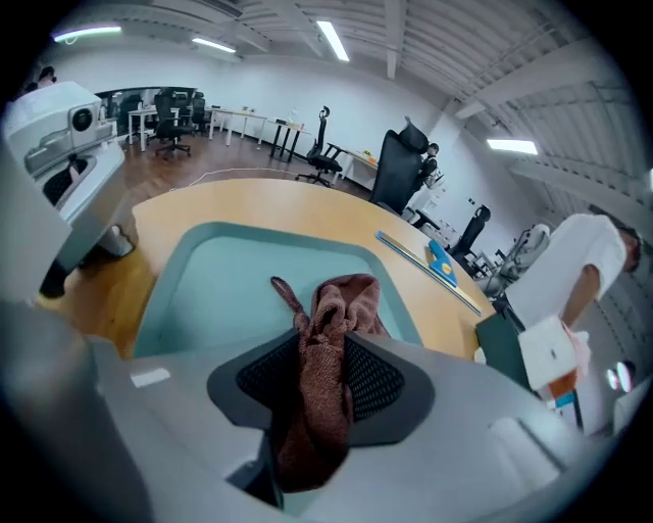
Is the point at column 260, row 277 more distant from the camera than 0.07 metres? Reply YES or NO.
YES

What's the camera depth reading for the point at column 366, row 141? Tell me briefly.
Around 2.95 metres.

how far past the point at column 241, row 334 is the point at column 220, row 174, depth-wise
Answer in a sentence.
That's about 1.71 metres.

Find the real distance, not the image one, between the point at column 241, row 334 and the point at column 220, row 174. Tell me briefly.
Just about 2.53 metres.

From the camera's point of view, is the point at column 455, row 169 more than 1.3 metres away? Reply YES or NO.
YES

